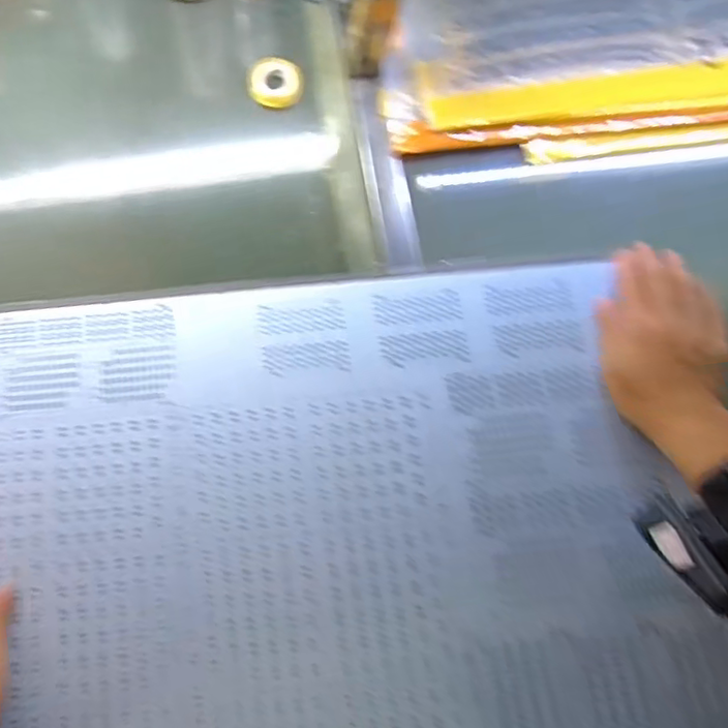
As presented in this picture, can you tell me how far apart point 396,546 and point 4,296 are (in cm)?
39.8

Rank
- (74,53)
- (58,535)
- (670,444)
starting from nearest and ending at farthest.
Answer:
(58,535), (670,444), (74,53)

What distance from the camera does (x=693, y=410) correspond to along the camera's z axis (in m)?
0.547

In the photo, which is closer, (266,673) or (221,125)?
(266,673)

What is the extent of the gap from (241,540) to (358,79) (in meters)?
0.431

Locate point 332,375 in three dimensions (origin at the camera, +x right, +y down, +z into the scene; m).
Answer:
(-0.031, 0.008, 0.562)

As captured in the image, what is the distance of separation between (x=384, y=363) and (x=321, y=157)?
20.2 centimetres

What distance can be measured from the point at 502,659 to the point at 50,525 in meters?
0.359

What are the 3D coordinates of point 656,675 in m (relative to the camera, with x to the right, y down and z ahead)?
(0.203, 0.221, 0.572)

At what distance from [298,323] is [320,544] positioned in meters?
0.179

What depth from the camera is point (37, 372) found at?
518 millimetres

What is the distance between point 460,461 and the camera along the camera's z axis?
0.570m

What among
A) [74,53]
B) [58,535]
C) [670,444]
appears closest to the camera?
[58,535]

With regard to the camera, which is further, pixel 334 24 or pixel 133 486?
pixel 334 24

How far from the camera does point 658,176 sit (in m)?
0.659

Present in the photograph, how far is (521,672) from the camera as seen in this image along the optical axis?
55.2cm

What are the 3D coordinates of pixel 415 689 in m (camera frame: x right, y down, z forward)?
(0.029, 0.235, 0.538)

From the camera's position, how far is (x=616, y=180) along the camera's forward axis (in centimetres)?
70.0

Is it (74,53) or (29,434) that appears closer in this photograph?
(29,434)

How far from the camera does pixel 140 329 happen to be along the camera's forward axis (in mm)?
537

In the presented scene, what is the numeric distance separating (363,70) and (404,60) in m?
0.039

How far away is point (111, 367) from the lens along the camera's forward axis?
20.81 inches

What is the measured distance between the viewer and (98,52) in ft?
2.097
